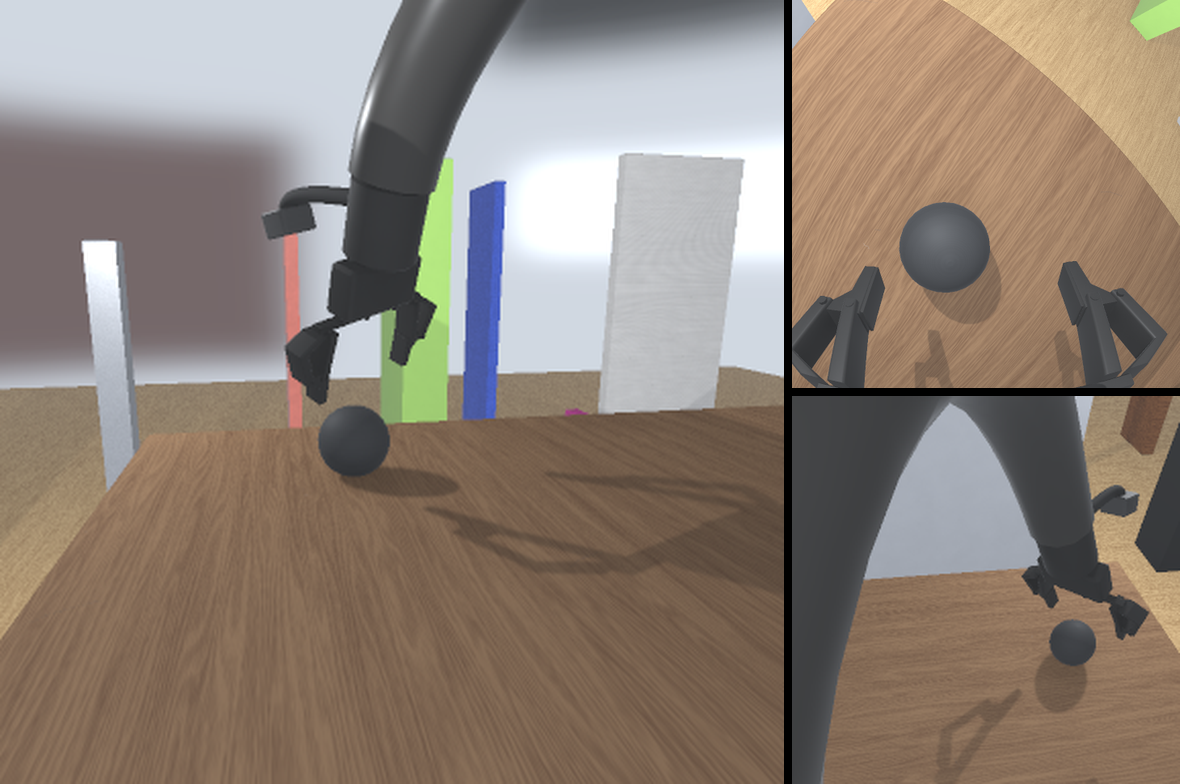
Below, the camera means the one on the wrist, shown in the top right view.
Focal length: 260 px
The ball near 944,247 — depth?
[A] 25 cm
[B] 16 cm
[B] 16 cm
How far does the camera sit from the surface at 1093,31?
[A] 107 cm
[B] 67 cm
[A] 107 cm
Is the surface at 849,6 at a shallower depth than the surface at 1058,15?
[A] No
[B] Yes
[B] Yes
In the actual world, the surface at 932,77 is how far from the surface at 1093,31?
[A] 64 cm
[B] 32 cm
[C] 127 cm
[D] 253 cm
[C] 127 cm
